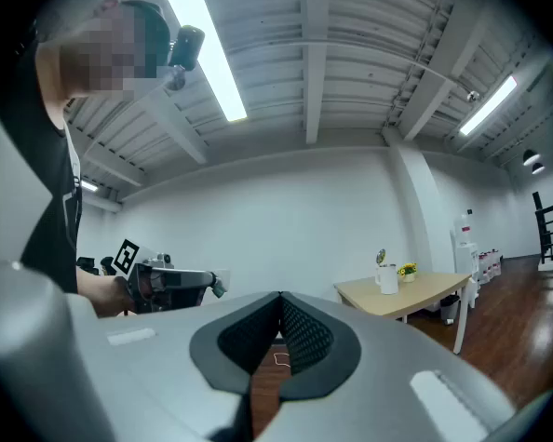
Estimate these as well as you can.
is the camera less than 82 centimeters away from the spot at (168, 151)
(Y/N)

N

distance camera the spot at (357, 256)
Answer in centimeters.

152.0 centimeters

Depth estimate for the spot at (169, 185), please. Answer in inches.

82.5 inches

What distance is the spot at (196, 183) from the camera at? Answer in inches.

78.8 inches

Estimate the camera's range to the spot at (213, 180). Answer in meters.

1.965 meters

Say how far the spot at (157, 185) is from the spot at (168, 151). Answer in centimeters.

66.5 centimeters

